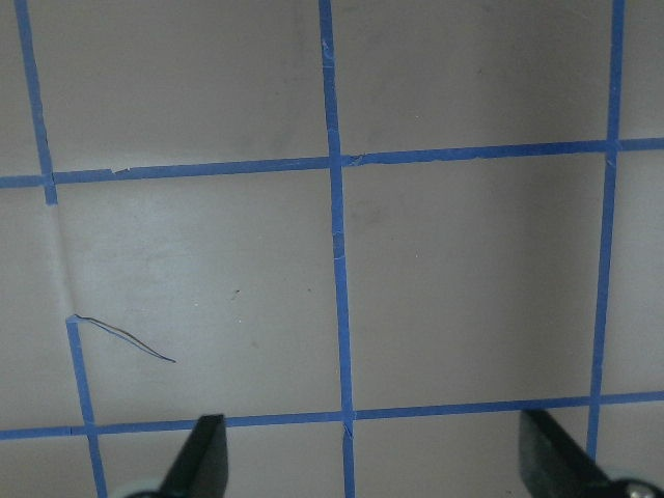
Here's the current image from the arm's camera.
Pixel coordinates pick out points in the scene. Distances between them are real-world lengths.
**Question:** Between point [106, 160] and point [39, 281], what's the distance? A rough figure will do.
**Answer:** about 13 centimeters

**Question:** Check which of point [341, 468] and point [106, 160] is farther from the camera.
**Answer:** point [341, 468]

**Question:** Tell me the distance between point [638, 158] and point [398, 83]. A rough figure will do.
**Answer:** about 22 centimeters

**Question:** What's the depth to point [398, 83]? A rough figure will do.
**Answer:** about 40 centimeters

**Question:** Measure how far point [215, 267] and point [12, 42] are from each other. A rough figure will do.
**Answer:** about 25 centimeters

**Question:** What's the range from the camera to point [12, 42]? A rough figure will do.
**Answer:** about 39 centimeters

